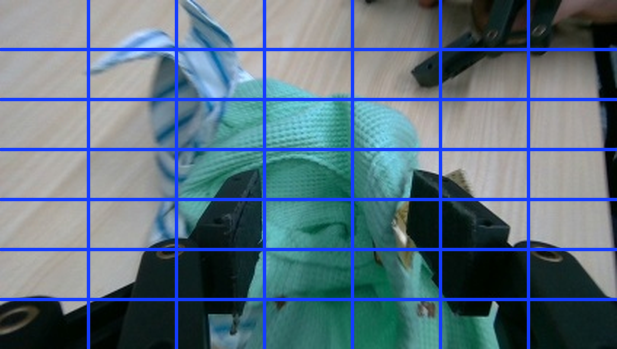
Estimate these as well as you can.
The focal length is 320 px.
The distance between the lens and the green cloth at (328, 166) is 13.6 centimetres.
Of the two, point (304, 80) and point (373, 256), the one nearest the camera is point (373, 256).
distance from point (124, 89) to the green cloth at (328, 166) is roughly 13.9 centimetres
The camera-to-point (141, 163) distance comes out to 16.8 centimetres.
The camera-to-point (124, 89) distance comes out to 18.9 centimetres.
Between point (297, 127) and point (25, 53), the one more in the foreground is point (297, 127).
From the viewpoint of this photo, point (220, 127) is 14.8 centimetres away.
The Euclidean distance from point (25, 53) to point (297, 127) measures 18.8 centimetres.
